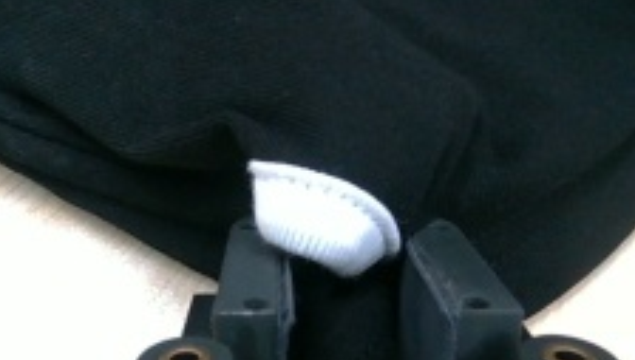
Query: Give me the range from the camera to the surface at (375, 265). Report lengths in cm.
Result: The camera is 9.7 cm from the surface at (375, 265).
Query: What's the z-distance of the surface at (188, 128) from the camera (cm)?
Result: 11.5 cm.
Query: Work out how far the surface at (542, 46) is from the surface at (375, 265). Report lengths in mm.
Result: 107 mm or so.
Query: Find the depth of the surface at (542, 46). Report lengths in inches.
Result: The camera is 6.9 in from the surface at (542, 46).
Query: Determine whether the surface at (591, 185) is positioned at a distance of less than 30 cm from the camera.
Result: Yep.
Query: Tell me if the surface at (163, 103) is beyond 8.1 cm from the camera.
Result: Yep.
